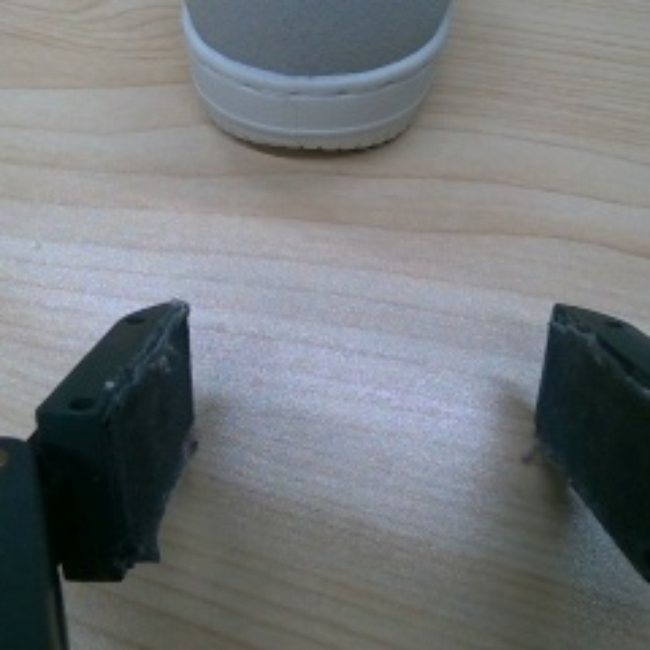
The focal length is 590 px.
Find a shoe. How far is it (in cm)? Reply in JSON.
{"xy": [312, 69], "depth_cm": 11.6}
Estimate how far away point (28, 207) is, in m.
0.13
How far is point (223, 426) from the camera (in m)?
0.11
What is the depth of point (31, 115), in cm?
14.4
